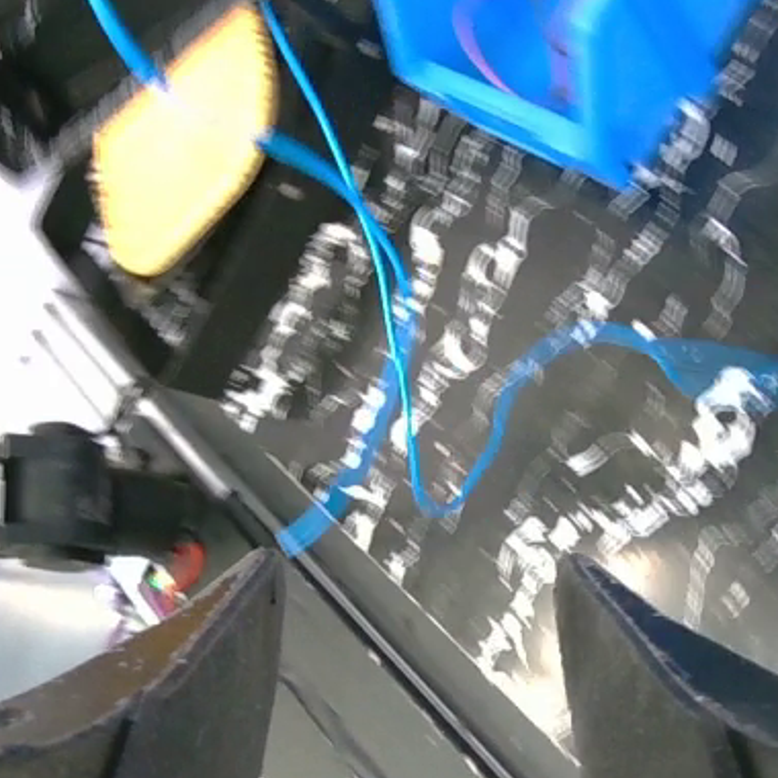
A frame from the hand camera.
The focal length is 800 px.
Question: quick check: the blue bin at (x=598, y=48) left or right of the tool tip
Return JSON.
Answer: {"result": "right"}

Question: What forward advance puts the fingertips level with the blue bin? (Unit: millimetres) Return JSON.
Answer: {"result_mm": 260}

